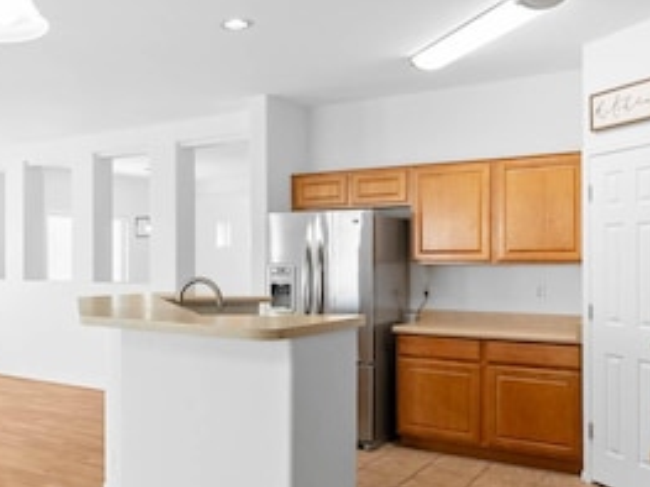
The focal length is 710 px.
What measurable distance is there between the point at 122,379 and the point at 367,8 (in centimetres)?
234

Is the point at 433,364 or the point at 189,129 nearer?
the point at 433,364

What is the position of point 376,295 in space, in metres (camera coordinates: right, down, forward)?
(0.33, 0.38, 5.44)

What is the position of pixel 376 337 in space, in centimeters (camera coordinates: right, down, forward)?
(33, 69, 543)

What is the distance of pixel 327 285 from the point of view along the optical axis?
5.50 m

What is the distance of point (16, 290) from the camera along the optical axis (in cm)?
777

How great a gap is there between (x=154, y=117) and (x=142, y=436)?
4300 millimetres

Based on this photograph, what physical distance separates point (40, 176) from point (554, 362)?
5841mm

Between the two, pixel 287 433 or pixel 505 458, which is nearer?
pixel 287 433

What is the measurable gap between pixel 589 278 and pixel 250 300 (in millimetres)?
2137

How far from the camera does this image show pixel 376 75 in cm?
535

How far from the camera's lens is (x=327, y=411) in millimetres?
2845

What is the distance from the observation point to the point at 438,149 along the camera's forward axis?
5877mm

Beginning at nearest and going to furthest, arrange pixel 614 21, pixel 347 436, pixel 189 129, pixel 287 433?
1. pixel 287 433
2. pixel 347 436
3. pixel 614 21
4. pixel 189 129

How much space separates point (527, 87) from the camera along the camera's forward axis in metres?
5.62

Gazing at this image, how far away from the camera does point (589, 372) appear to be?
4.89m

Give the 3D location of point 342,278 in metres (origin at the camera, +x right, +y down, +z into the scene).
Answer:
(0.08, 0.26, 5.45)

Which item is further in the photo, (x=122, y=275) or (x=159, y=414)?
(x=122, y=275)

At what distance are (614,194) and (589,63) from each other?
0.86m

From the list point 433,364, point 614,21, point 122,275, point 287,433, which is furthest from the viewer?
point 122,275

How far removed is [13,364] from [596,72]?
6.50 m

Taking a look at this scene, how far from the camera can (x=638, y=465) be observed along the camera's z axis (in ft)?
14.9

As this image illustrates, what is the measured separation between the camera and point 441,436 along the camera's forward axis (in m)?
5.33
